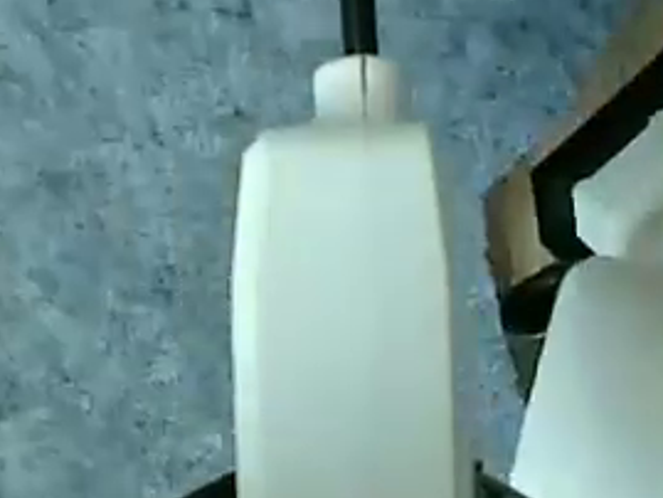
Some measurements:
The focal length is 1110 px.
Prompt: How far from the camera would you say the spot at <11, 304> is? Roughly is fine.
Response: about 17 centimeters

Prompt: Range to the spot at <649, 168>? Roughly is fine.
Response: about 16 centimeters

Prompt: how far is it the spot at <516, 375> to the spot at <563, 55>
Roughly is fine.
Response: about 5 centimeters

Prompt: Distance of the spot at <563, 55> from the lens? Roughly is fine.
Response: about 17 centimeters

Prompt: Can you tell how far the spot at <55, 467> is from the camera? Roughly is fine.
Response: about 18 centimeters

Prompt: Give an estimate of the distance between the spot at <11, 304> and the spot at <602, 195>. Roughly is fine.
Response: about 9 centimeters

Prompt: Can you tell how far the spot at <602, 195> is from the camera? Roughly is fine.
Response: about 17 centimeters

